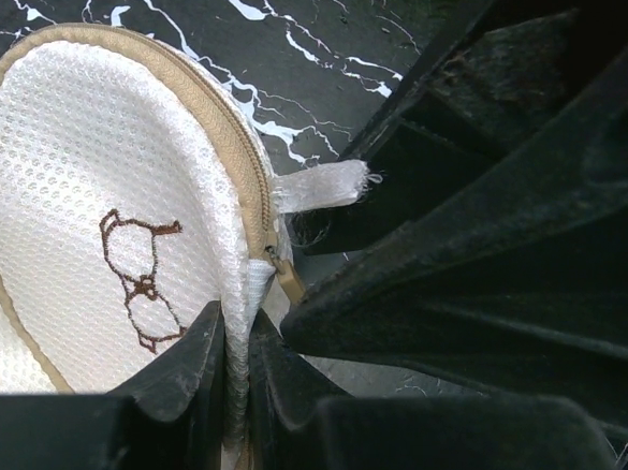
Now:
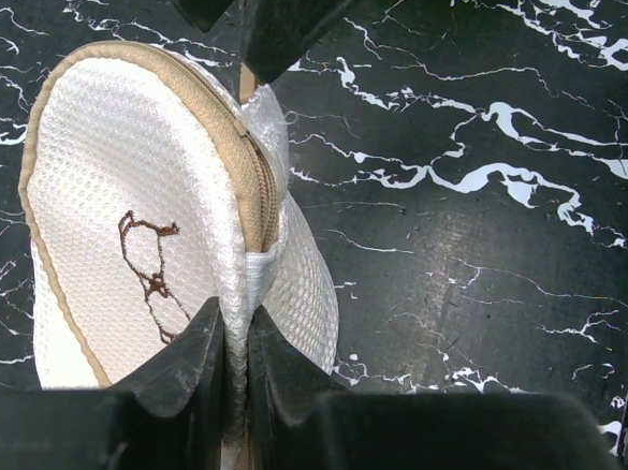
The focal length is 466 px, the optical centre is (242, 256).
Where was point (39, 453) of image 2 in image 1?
on the gripper
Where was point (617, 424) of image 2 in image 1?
out of view
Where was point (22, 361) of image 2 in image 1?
hidden
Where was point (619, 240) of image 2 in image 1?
hidden
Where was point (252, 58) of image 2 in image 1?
moved
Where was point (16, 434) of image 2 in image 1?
on the gripper
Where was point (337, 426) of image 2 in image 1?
on the gripper
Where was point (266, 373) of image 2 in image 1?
on the gripper
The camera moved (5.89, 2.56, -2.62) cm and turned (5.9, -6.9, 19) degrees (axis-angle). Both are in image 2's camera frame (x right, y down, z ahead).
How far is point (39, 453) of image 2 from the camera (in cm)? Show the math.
In image 1: it moves with the camera, so can't triangulate
Depth ≈ 3.1 cm
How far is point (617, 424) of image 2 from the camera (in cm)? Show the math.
In image 1: out of view, so can't triangulate
Depth ≈ 24.7 cm
